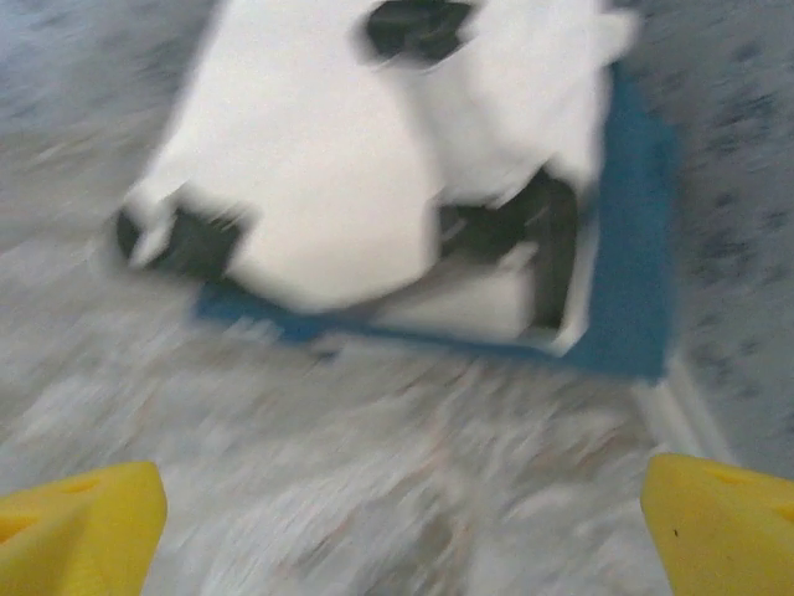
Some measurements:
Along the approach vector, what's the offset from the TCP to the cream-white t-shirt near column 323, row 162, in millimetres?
160 millimetres
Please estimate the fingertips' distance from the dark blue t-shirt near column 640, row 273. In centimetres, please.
17 centimetres
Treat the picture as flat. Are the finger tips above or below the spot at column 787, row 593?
Above
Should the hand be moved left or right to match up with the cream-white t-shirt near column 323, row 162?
Left
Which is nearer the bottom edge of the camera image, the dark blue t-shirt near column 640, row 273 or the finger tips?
The finger tips
